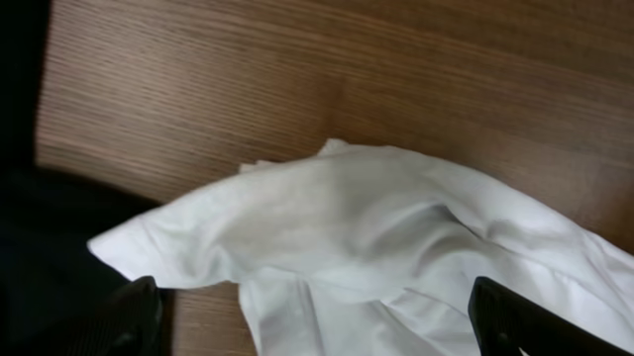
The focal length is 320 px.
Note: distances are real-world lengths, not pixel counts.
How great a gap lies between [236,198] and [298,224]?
0.03 m

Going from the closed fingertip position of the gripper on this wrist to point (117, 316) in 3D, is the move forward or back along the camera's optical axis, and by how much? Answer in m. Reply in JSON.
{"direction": "back", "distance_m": 0.020}

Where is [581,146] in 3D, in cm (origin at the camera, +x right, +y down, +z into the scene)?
(15.4, -1.9, 18.6)

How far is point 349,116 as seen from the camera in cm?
16.5

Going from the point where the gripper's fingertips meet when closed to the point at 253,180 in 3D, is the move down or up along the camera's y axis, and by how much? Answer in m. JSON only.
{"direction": "up", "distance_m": 0.033}

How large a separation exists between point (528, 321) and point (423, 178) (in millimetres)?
107

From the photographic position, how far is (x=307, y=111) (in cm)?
16.2

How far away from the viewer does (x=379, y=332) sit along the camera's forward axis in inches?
6.91

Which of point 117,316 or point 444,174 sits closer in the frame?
point 117,316

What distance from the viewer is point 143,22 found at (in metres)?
0.15

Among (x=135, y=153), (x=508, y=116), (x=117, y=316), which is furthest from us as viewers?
(x=508, y=116)

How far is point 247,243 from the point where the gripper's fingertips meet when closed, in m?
0.07

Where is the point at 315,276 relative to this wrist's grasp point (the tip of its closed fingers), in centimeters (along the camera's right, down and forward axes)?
(0.0, 1.7, 7.2)

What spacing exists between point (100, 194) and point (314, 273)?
10.9cm

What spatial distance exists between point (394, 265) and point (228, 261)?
0.09 m

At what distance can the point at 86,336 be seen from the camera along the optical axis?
6.6 cm

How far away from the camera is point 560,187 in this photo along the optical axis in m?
0.19

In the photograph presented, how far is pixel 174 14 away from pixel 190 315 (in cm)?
15.2

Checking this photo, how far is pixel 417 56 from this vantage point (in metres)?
0.17

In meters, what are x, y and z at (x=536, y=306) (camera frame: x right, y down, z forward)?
(0.050, 0.029, 0.073)

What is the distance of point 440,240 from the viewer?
17.0 centimetres

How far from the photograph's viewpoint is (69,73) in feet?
0.48

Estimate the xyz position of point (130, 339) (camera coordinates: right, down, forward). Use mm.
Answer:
(-48, 41, 81)

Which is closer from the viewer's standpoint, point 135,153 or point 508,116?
point 135,153

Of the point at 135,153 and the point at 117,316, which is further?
the point at 135,153

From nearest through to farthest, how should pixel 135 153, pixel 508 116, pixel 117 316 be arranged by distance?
1. pixel 117 316
2. pixel 135 153
3. pixel 508 116

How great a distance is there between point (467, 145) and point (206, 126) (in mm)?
138
